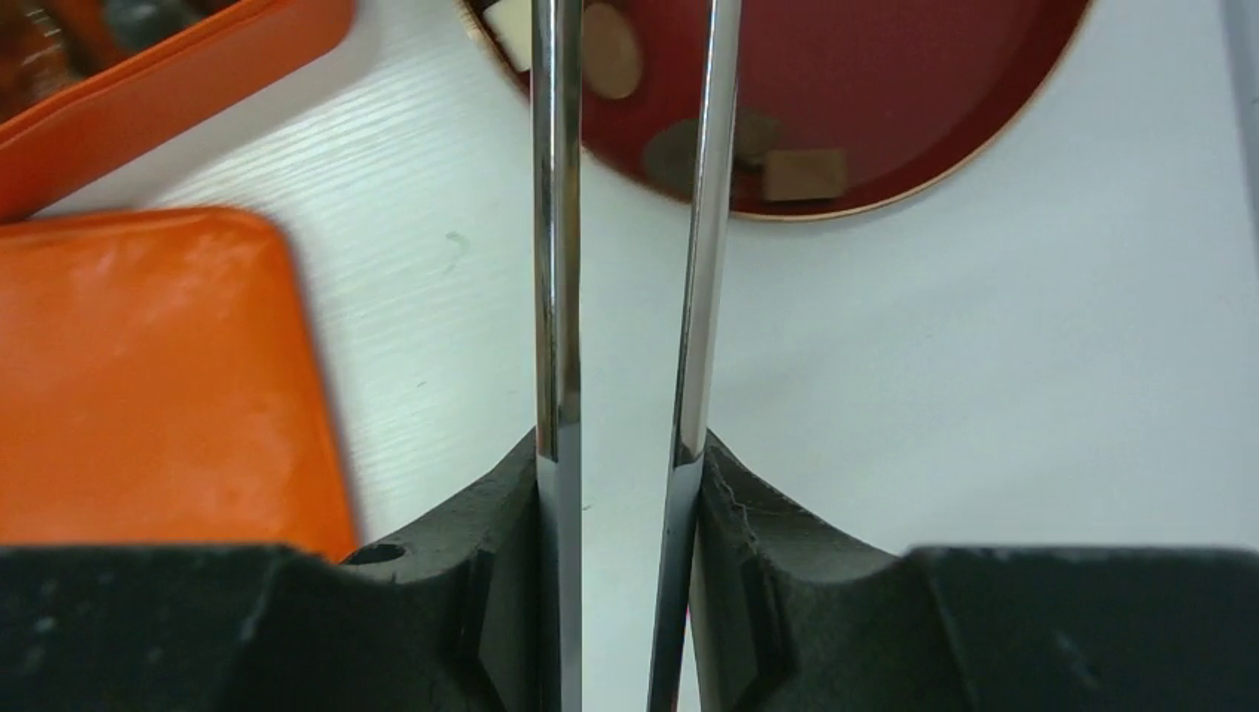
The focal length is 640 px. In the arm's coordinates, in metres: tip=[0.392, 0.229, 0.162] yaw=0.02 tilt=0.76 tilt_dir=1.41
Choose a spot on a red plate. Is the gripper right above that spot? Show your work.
Red plate: at (894, 80)
Spot straight below the gripper: (566, 347)
Error right in the image ≈ 0.152 m
Error up in the image ≈ 0.123 m
Image right, in the arm's axes = (cos(yaw), sin(yaw)) = (cos(0.02), sin(0.02)) = (1.000, 0.020)
Image up, in the arm's axes = (-sin(yaw), cos(yaw)) = (-0.020, 1.000)
Move = error right * image right + error up * image up = 0.152 * (1.000, 0.020) + 0.123 * (-0.020, 1.000) = (0.150, 0.126) m
Target = tip + move = (0.392, 0.229) + (0.150, 0.126) = (0.542, 0.355) m
Length of the move = sqrt(0.150^2 + 0.126^2) = 0.196 m
Lined up (within 0.02 m)? 0.196 >= 0.02, so no
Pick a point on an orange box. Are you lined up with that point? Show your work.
Orange box: at (103, 122)
Spot straight below the gripper: (566, 347)
Error right in the image ≈ -0.164 m
Error up in the image ≈ 0.087 m
Image right, in the arm's axes = (cos(yaw), sin(yaw)) = (cos(0.02), sin(0.02)) = (1.000, 0.020)
Image up, in the arm's axes = (-sin(yaw), cos(yaw)) = (-0.020, 1.000)
Move = error right * image right + error up * image up = -0.164 * (1.000, 0.020) + 0.087 * (-0.020, 1.000) = (-0.166, 0.084) m
Target = tip + move = (0.392, 0.229) + (-0.166, 0.084) = (0.226, 0.313) m
Length of the move = sqrt((-0.166)^2 + 0.084^2) = 0.186 m
Lined up (within 0.02 m)? 0.186 >= 0.02, so no
